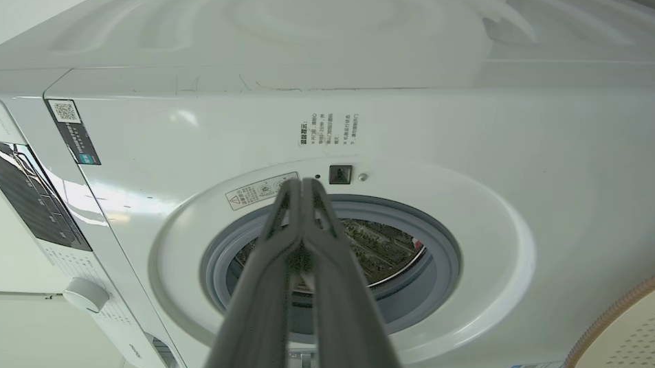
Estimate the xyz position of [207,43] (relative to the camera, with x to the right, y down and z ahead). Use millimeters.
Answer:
(-122, -144, 327)

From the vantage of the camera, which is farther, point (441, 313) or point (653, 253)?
point (441, 313)

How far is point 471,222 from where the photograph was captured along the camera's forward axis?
39.9cm

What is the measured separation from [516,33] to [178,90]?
0.363 meters

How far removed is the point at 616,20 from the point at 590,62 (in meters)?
0.216

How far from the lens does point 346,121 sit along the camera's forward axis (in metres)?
0.274

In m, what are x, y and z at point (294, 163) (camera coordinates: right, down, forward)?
(-0.032, -0.021, 0.322)

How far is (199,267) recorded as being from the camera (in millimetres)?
424

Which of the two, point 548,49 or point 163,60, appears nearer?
point 163,60

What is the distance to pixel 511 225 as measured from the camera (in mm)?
396

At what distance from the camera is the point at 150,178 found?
0.300 m

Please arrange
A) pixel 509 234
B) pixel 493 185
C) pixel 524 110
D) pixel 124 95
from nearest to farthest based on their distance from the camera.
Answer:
pixel 124 95 → pixel 524 110 → pixel 493 185 → pixel 509 234

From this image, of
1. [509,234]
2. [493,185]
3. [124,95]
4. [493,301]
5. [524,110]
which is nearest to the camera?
[124,95]

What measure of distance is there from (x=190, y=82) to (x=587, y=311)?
0.615 meters

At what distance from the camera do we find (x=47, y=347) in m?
1.260

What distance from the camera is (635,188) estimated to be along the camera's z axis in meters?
0.351

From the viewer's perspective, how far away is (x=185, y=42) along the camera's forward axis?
328mm

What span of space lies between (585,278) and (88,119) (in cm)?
59.0

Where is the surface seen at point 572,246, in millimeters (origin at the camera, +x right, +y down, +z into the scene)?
(280, 71, 406)

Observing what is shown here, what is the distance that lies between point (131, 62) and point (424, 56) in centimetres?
26.8

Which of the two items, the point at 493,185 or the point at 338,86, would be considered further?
the point at 493,185

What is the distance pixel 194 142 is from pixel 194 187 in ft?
0.171

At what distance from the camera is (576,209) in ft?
1.198
